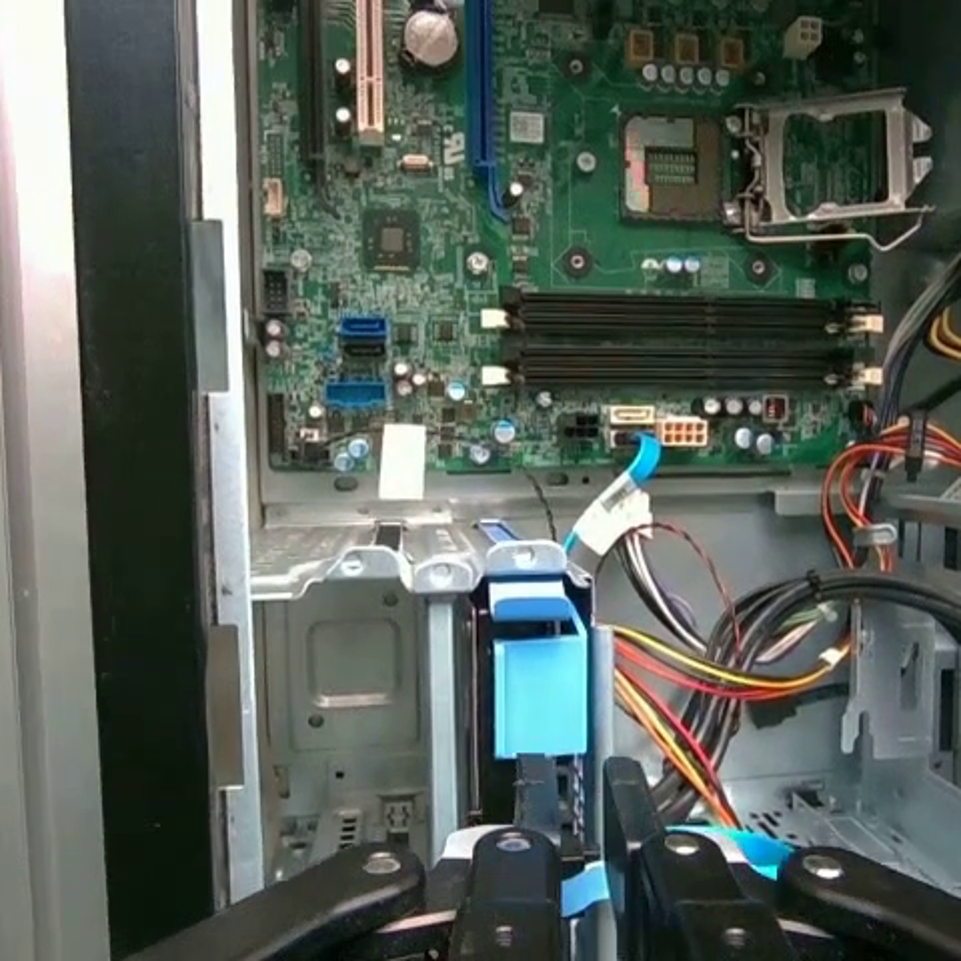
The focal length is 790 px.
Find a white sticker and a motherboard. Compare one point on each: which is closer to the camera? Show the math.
White sticker: at (401, 475), depth: about 24.4 cm
Motherboard: at (513, 265), depth: about 30.5 cm
Comparison: 24.4 < 30.5
Closer: white sticker
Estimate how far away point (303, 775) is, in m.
0.320
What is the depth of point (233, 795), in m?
0.154
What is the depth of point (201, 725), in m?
0.146
